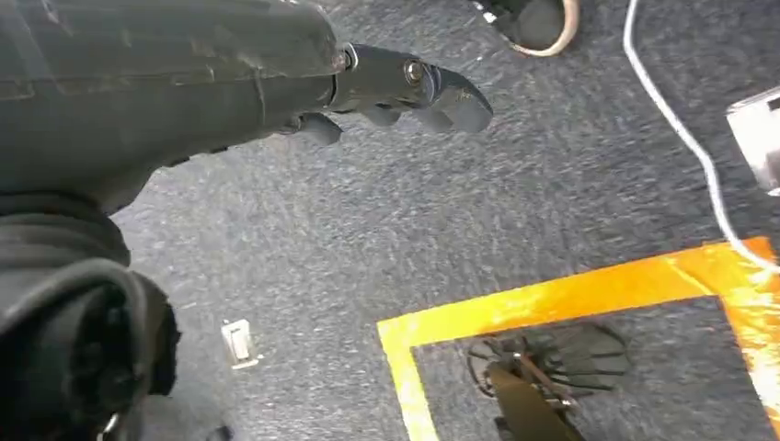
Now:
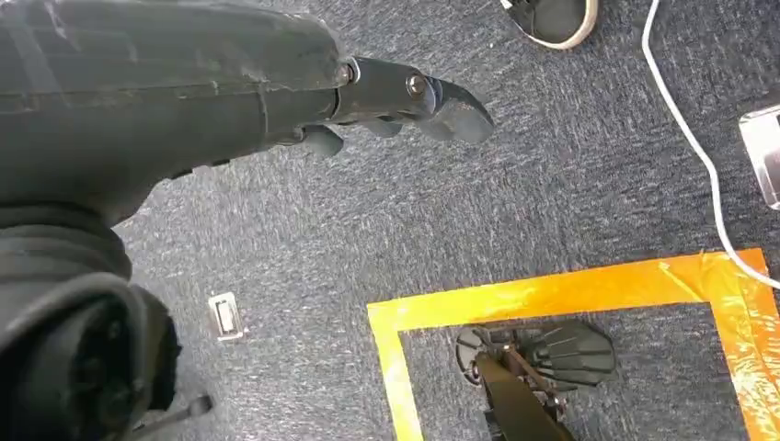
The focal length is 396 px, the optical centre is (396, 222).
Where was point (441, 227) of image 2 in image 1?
[445, 239]
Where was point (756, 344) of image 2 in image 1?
[772, 335]
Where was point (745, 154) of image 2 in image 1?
[736, 144]
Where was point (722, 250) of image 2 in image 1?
[725, 240]
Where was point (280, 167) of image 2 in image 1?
[285, 192]
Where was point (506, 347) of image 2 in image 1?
[517, 355]
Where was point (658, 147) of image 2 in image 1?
[650, 143]
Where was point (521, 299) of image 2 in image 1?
[530, 306]
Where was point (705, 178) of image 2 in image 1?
[700, 170]
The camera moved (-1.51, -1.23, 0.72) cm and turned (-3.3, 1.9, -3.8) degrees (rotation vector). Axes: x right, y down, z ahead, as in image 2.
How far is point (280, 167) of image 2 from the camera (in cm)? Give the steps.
In image 1: (285, 192)
Lens distortion: small
Corrected for the turn = (285, 192) rotated by (3.3, -1.9, 3.8) degrees = (273, 161)
Parallax in x = 273 - 280 = -7 px, too small to triangulate
Depth ≈ 75.7 cm
